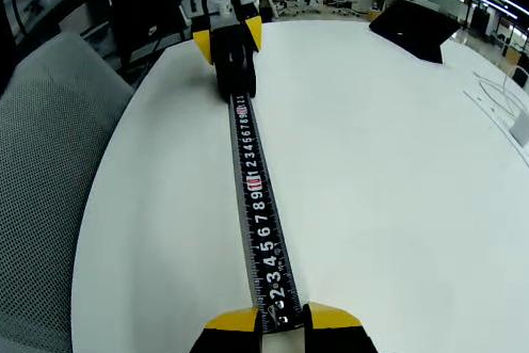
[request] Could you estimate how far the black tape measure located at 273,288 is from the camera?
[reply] 0.124 m
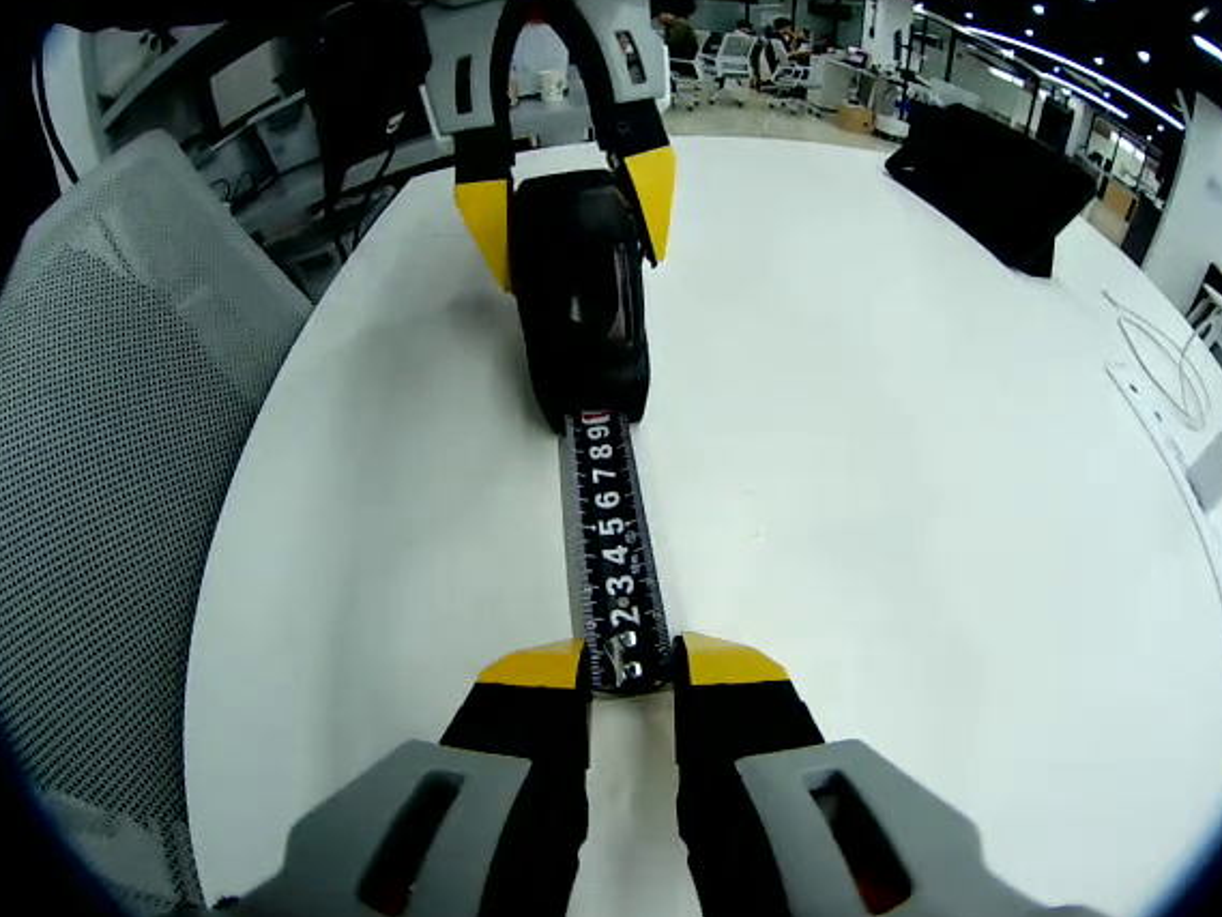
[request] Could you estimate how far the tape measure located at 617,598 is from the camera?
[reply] 0.126 m
